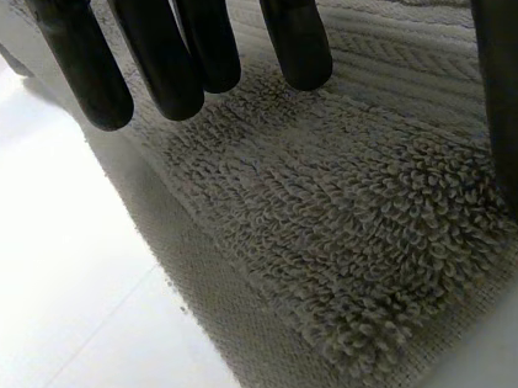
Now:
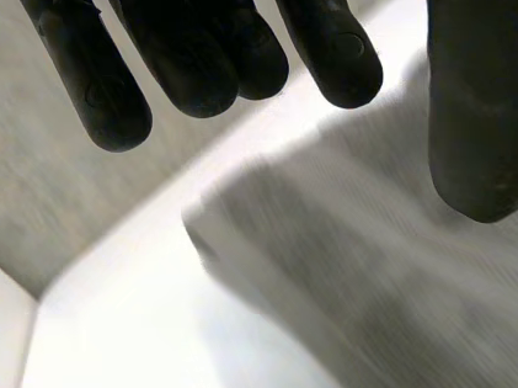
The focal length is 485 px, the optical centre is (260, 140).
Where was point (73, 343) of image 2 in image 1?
out of view
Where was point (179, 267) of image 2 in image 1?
[6, 103]
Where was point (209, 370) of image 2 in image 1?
[22, 176]
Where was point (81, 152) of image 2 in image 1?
out of view
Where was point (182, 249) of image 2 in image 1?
[11, 86]
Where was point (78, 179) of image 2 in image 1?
out of view
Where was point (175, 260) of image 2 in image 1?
[3, 98]
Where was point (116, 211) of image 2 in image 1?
out of view
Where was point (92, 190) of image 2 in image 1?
out of view
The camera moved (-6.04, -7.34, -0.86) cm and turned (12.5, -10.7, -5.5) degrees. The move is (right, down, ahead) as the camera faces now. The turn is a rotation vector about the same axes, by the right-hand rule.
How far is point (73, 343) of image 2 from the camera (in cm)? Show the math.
Same point in image 1: out of view, so can't triangulate
Estimated depth ≈ 45.0 cm
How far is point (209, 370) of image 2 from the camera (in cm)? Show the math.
Same point in image 1: (22, 176)
Lens distortion: small
Corrected for the turn = (22, 176) rotated by (-12.5, 10.7, 5.5) degrees = (113, 261)
Parallax in y = 261 - 370 = -109 px
Pixels from centre = 261 - 140 = 121 px
Depth = (focal length · move down - pixels from centre · move ahead) / parallax = (485 · (-7.34) - 121 · (-0.86)) / (-109) = (-3559.9 - (-104.06)) / (-109) = -3455.84 / (-109) = 31.7 cm
